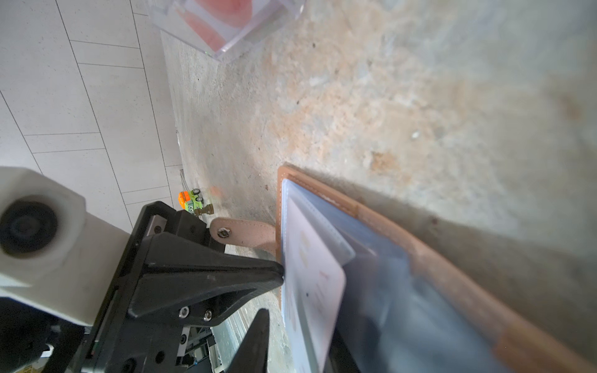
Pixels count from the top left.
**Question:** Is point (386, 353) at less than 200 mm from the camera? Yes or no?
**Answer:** yes

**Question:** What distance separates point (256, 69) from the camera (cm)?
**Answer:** about 12.4 cm

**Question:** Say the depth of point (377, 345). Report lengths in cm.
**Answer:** about 7.8 cm

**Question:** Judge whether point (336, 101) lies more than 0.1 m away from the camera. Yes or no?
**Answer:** no

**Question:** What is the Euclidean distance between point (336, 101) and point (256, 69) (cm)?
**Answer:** about 7.1 cm

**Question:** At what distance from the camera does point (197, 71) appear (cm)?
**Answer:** about 24.6 cm

